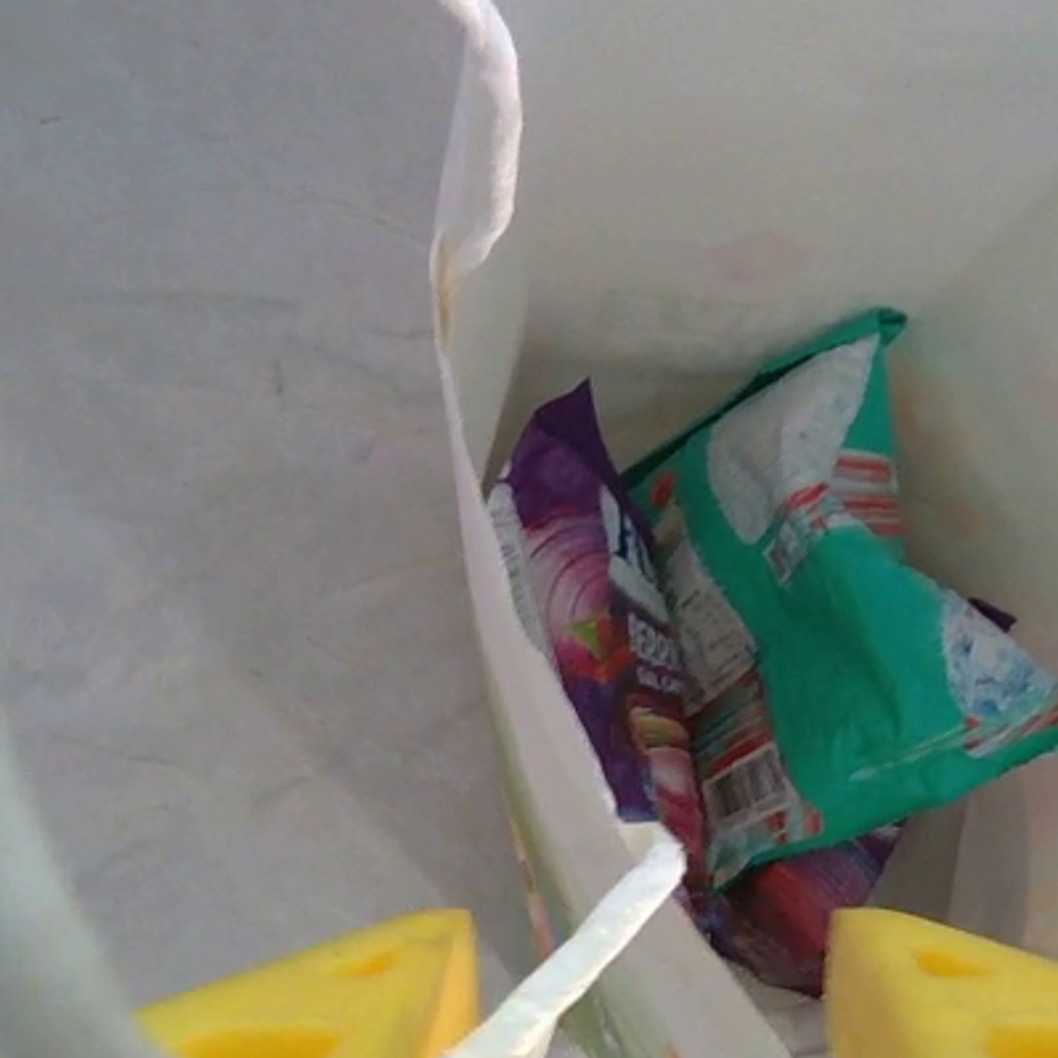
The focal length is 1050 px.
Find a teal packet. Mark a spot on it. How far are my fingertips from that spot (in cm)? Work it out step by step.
Where the fingertips would meet: pixel (654, 964), depth ≈ 9.3 cm
Teal packet: pixel (857, 698), depth ≈ 27.1 cm
Forward = object depth - fingertip depth = 27.1 - 9.3 = 17.8 cm
Right of the fingertips ≈ 5.4 cm
Down from the fingertips ≈ -0.2 cm
Straight-line distance = √(forward² + right² + down²) = √(17.8² + 5.4² + (-0.2)²) = 18.6 cm
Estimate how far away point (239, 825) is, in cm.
34.4
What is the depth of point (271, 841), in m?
0.344
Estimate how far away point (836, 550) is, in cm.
26.8
